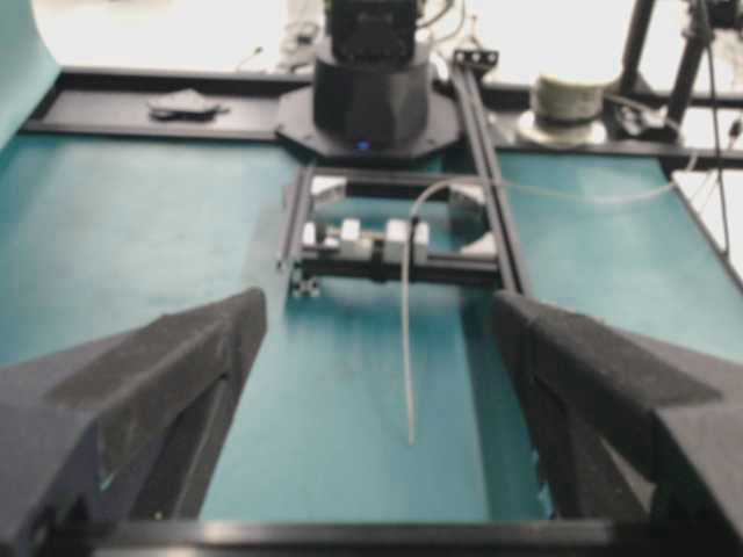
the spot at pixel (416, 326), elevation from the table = 0.0 centimeters
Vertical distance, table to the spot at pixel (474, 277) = 2.2 centimeters
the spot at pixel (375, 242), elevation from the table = 3.9 centimeters
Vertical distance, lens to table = 35.1 centimeters
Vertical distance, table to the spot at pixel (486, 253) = 2.9 centimeters
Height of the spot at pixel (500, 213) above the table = 2.2 centimeters
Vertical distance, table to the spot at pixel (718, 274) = 0.0 centimeters
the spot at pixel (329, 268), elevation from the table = 2.5 centimeters
